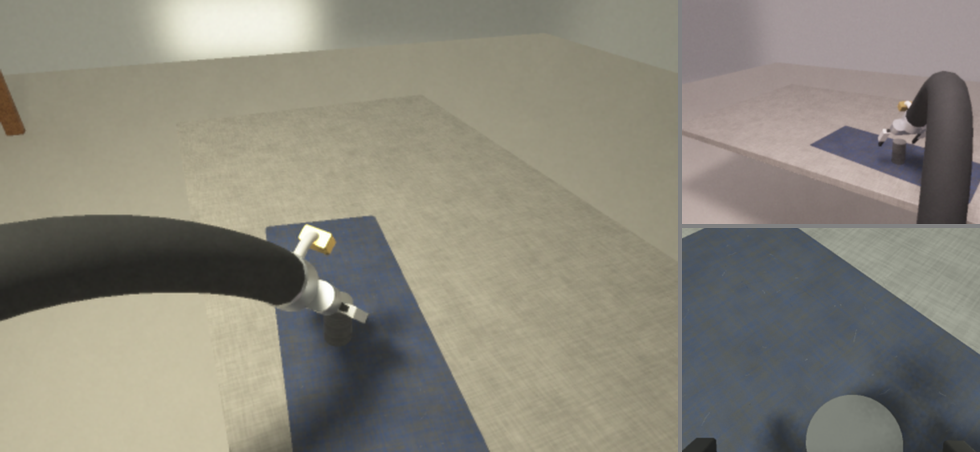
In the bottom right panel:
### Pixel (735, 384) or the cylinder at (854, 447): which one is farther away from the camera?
pixel (735, 384)

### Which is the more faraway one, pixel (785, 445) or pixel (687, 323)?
pixel (687, 323)

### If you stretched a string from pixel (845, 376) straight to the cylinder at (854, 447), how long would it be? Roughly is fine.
11 cm

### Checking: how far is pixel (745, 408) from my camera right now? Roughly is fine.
21 cm

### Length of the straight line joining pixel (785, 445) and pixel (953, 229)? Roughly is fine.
32 cm

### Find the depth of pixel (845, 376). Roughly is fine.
22 cm

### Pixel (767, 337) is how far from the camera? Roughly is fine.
25 cm

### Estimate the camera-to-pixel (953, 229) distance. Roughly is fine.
34 cm

